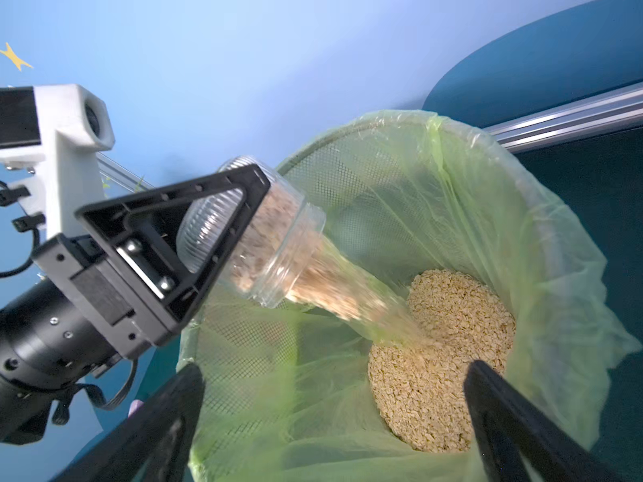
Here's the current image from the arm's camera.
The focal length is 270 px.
<question>Compute the depth of the point at 17,452 in camera coordinates. Measure in m. Roughly is fine. Digits only.</question>
<answer>0.62</answer>
<question>which one is more distant the bin at 480,138 or the point at 507,102</question>
<answer>point at 507,102</answer>
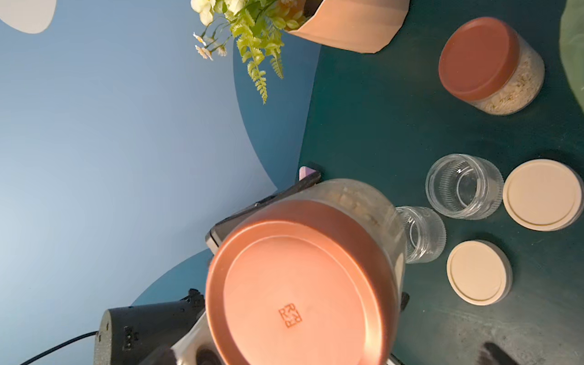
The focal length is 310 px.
<question>Compute the depth of the point at 189,186 in camera coordinates. Measure in m. Roughly is fine. Digits only.</question>
<answer>0.74</answer>
<question>which one is more distant the point at 555,340 or the point at 223,87</question>
<answer>point at 223,87</answer>
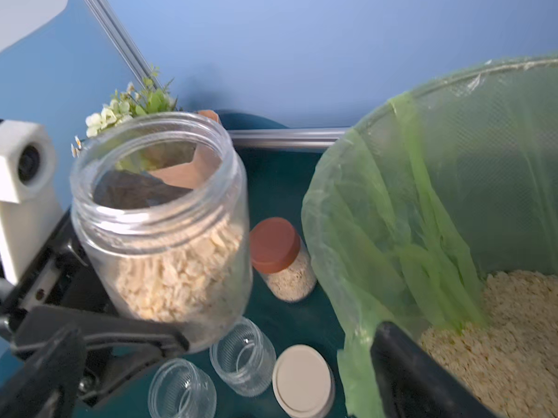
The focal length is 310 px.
<question>Compute the depth of the red-lidded jar at 282,257 in camera coordinates. Measure in m. Roughly is fine. Digits only.</question>
<answer>0.47</answer>
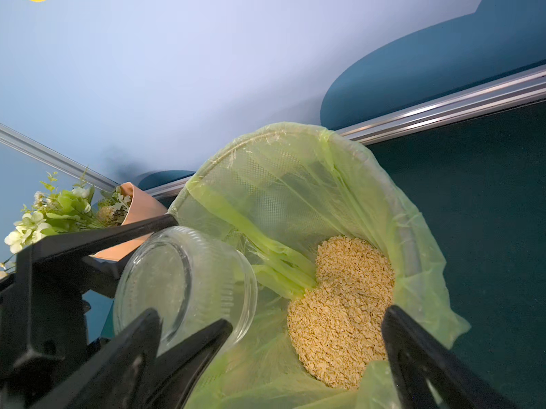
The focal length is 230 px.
<question>Compute the depth of the green liner at 291,178 in camera coordinates. Measure in m. Roughly is fine. Digits only.</question>
<answer>0.28</answer>
